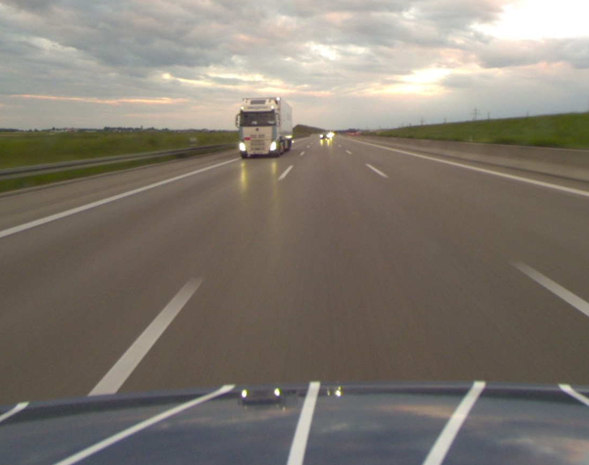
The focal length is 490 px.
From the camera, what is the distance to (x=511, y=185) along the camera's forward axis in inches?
520

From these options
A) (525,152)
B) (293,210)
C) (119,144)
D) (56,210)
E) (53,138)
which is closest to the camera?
(293,210)

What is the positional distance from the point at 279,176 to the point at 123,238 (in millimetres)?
10769

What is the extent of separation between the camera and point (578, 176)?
12.9 metres

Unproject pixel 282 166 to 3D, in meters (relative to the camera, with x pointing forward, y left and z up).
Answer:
(23.68, 0.56, 3.30)

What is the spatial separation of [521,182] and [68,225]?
1167 cm

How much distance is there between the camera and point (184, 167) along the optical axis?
24597 mm

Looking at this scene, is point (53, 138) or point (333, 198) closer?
point (333, 198)

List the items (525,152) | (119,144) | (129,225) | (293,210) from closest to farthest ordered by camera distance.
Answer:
(129,225), (293,210), (525,152), (119,144)

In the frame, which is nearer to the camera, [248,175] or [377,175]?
[377,175]

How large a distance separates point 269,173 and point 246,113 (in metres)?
12.1

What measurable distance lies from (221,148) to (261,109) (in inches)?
581

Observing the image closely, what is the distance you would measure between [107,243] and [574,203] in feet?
30.1

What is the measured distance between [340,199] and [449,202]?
2.57m

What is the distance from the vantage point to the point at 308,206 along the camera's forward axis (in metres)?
10.9

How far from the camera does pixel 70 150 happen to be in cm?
2316

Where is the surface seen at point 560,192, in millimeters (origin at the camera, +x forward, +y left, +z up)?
(11665, -6512, 989)

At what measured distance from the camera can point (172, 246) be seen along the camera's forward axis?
7629 mm

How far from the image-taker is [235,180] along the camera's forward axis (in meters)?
17.4

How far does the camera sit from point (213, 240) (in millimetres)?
7925

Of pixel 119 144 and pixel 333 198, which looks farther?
pixel 119 144

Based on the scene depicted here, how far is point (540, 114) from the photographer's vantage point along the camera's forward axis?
71.5 metres

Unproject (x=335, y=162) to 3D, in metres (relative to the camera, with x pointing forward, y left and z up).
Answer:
(24.58, -2.11, 3.58)
